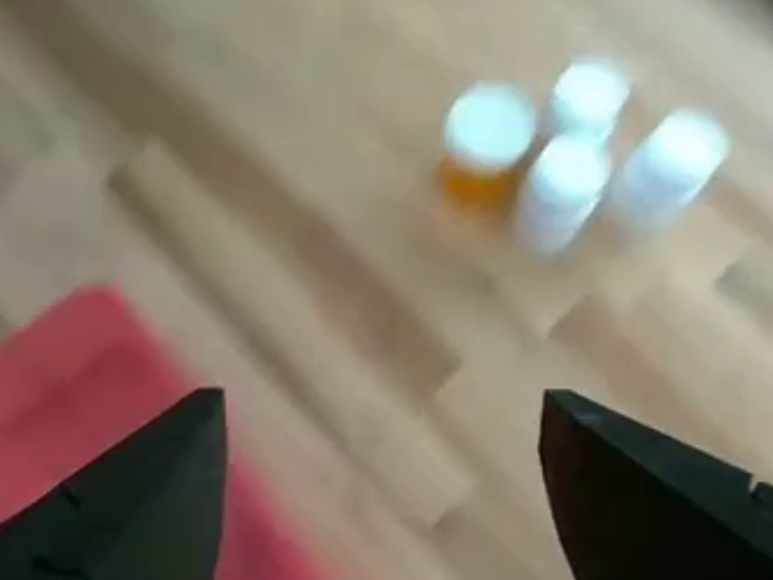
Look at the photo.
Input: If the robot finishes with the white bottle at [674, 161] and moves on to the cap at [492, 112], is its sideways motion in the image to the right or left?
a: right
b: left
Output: b
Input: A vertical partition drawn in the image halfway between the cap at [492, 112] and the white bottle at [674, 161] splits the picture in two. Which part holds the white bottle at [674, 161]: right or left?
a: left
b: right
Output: b
